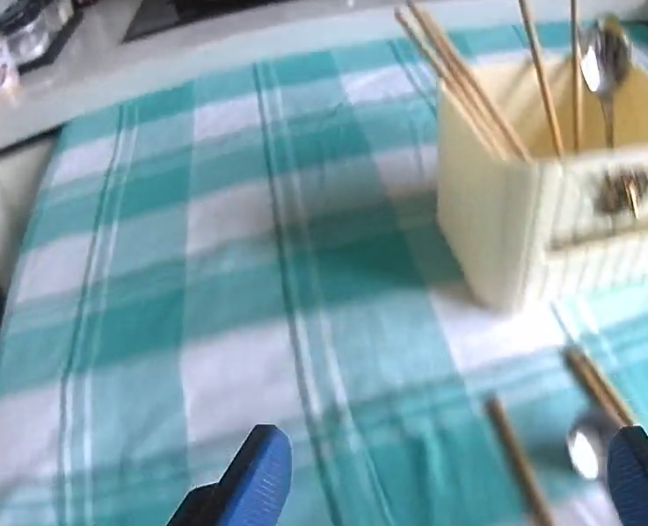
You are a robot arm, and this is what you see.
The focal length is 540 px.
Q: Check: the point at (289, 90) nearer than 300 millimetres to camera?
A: no
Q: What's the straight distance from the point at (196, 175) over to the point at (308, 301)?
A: 212 millimetres
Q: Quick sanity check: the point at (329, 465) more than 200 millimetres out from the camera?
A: yes
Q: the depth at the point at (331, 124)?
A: 551 millimetres
